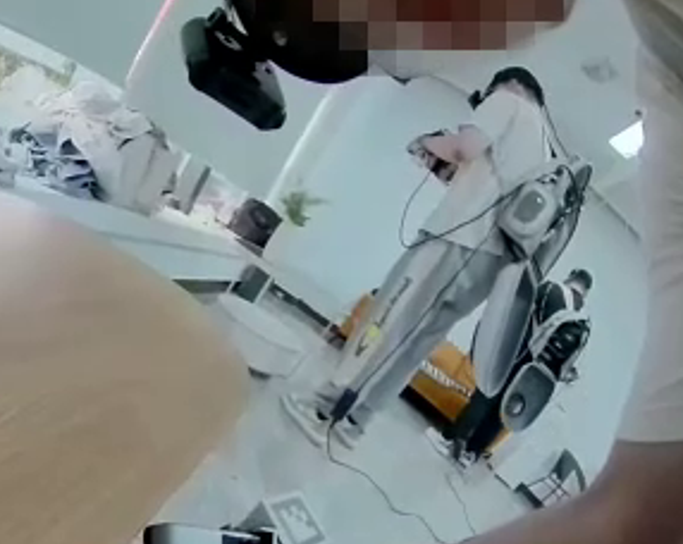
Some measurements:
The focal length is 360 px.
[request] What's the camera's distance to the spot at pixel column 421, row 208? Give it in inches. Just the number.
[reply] 148.8
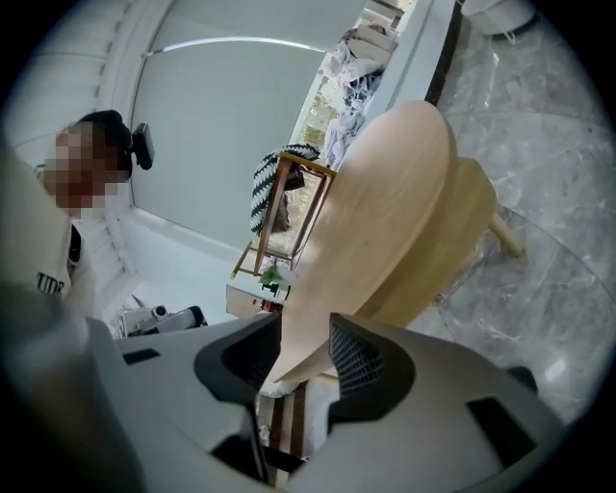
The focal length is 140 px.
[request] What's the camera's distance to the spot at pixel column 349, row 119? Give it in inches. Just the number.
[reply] 26.1
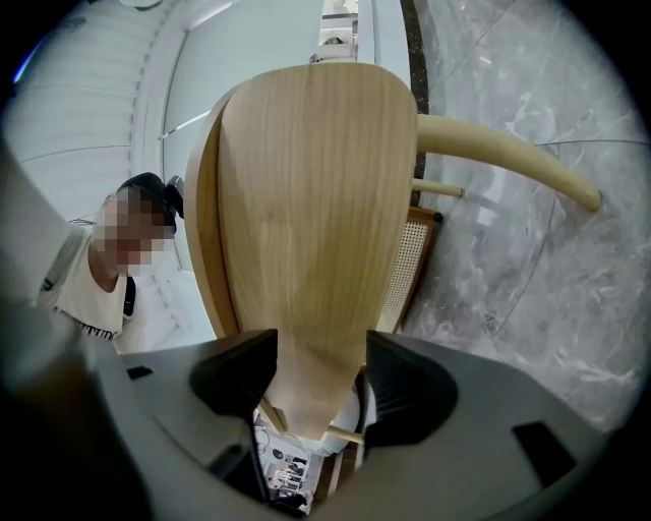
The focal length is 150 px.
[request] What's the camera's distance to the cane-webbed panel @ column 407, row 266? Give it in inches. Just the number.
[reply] 23.1
